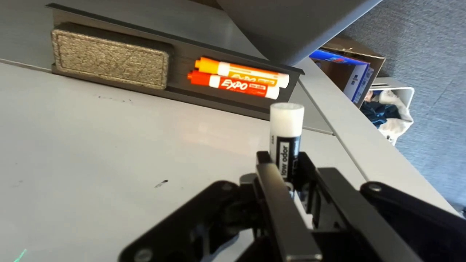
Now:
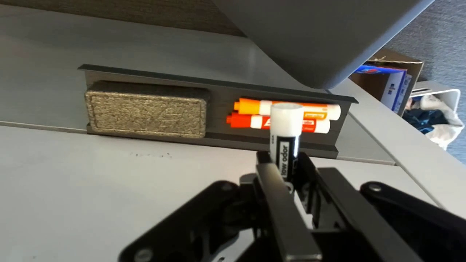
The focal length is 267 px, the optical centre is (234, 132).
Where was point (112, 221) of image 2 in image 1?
[70, 145]
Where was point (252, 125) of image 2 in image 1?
[210, 83]
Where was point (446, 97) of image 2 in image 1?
[402, 94]
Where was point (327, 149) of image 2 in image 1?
hidden
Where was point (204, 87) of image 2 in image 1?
[168, 41]
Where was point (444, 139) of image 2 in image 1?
[395, 132]
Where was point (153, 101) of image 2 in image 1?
[118, 48]
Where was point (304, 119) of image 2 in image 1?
[257, 84]
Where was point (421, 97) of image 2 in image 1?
[380, 91]
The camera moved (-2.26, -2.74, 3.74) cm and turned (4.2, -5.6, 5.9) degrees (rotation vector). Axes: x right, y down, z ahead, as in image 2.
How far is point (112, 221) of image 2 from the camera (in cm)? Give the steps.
Match in image 1: (70, 145)
Lens distortion: small
Without the rotation = (70, 145) rotated by (-4.2, 5.6, -5.9) degrees = (106, 178)
Parallax in y = 178 − 221 = -43 px
Pixels from centre = 178 − 132 = 46 px
Depth = (focal length × move down − pixels from centre × move ahead) / parallax = (267 × (-2.74) − 46 × 3.74) / (-43) = (-731.58 − 172.04) / (-43) = -903.62 / (-43) = 21.0 cm
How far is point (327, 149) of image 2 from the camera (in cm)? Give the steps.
Match in image 1: hidden, so can't triangulate
Estimated depth ≈ 33.2 cm
